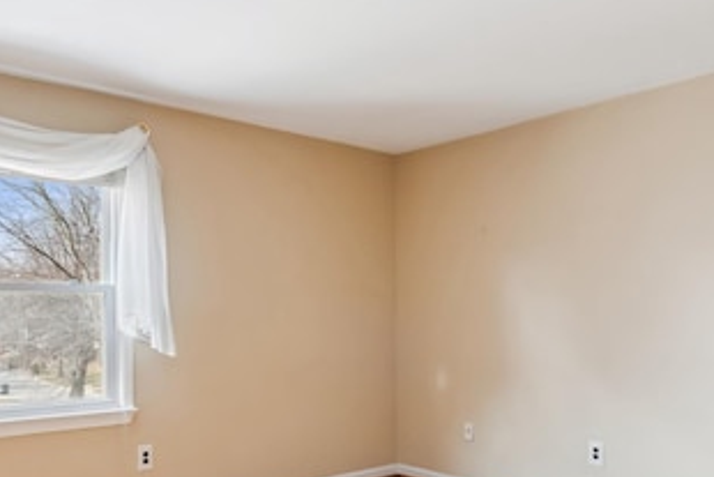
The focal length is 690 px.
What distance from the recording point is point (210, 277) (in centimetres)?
400

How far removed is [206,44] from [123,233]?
1101 millimetres

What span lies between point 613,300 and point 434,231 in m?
1.39

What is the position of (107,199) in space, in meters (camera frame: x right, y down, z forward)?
(-1.34, -0.20, 3.67)

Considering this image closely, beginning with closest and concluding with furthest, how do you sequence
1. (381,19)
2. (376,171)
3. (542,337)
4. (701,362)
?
(381,19), (701,362), (542,337), (376,171)

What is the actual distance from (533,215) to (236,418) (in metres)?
2.17

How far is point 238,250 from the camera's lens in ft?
13.6

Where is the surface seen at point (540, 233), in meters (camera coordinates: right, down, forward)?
(1.08, -0.01, 4.18)

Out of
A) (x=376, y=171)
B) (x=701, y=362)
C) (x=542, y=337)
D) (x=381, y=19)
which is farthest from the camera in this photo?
(x=376, y=171)

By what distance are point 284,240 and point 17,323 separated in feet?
5.55

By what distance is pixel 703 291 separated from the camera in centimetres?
347

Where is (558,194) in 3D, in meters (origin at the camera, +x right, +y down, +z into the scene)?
(1.16, -0.23, 4.12)

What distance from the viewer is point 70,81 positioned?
11.5ft

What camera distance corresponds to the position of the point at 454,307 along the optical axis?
4.62 metres

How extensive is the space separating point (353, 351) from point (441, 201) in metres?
1.19

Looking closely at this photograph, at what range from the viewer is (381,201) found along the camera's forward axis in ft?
16.5

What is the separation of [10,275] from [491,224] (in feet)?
9.21

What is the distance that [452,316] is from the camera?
15.2ft

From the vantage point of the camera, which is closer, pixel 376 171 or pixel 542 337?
pixel 542 337

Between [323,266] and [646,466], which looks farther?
[323,266]

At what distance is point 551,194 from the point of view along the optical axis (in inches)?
163

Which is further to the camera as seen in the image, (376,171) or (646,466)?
(376,171)

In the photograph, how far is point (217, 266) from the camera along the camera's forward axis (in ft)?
13.2
